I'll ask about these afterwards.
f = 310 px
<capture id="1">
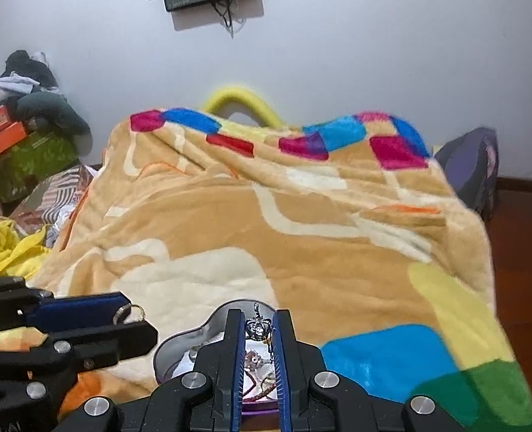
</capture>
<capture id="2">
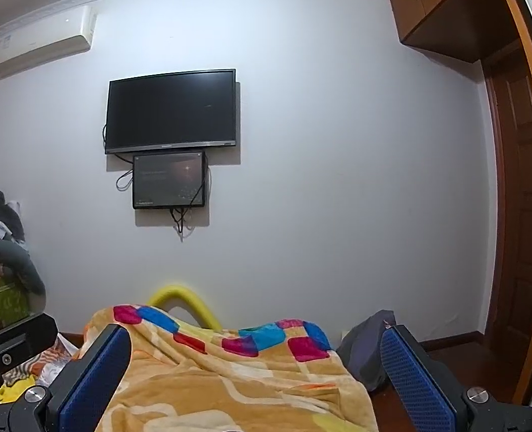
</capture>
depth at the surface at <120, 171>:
1.62 metres
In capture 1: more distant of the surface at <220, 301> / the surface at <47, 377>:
The surface at <220, 301>
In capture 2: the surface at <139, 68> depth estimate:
1.61 metres
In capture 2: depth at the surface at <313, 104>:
1.69 metres
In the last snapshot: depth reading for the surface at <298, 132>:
1.69 metres
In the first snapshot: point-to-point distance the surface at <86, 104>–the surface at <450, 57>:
1.90 metres
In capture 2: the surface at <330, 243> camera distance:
1.71 metres
